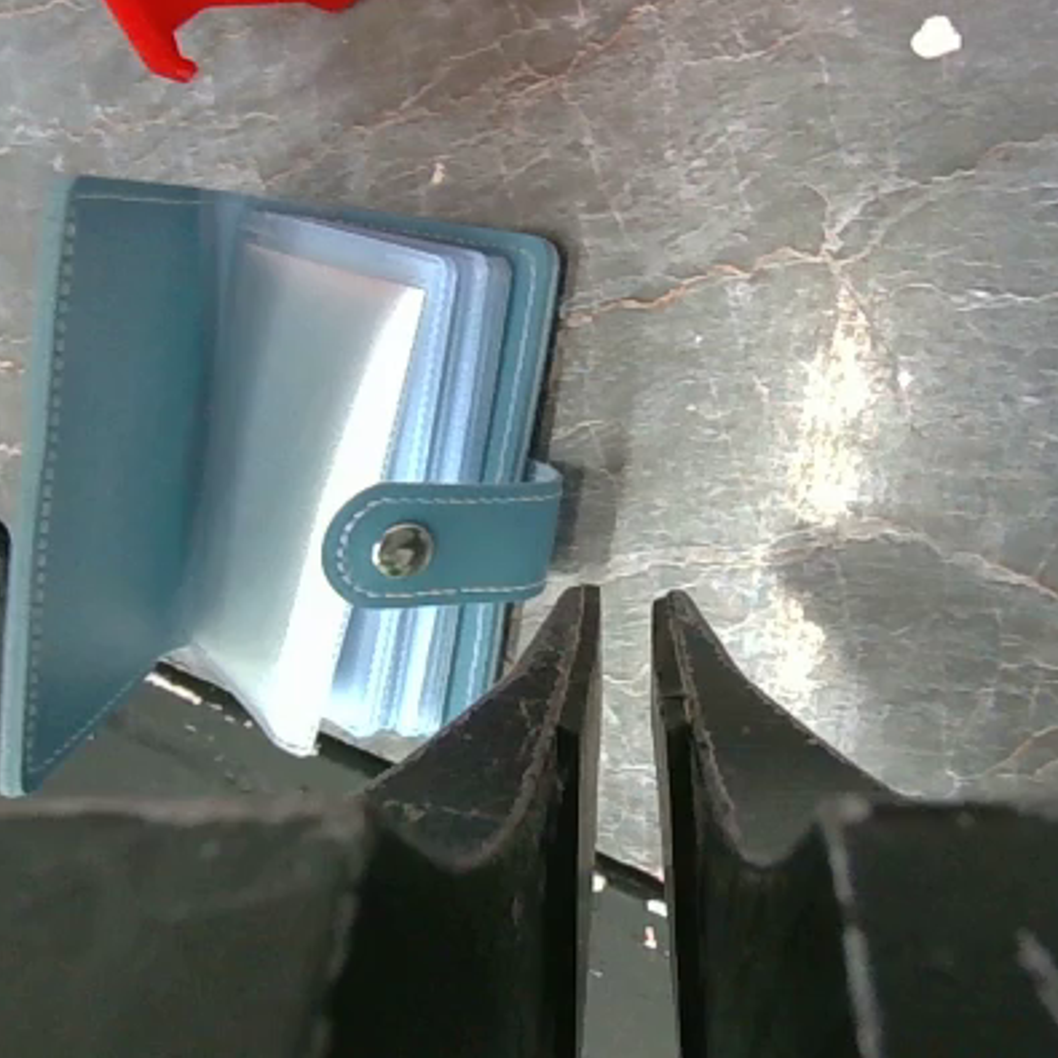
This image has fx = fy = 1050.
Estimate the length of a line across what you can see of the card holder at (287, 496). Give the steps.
True size ≈ 8.4 cm
Edges: (24, 483), (552, 536)
Size in pixels = √((552 − 24)² + (536 − 483)²) = 531 px
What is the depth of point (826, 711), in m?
0.177
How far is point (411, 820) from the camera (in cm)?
7.3
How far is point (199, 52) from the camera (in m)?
0.242
